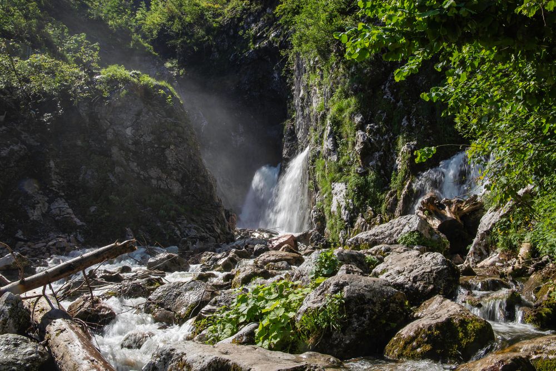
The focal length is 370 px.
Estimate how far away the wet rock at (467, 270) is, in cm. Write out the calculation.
Edge pixels: (458, 266), (476, 274)
Physical span ~ 43.4 cm
Span in pixels = sqrt((476 - 458)**2 + (274 - 266)**2) = 20 px
Depth = focal length * physical span / span in pixels = 370 * 43.4 / 20 = 802.9 cm
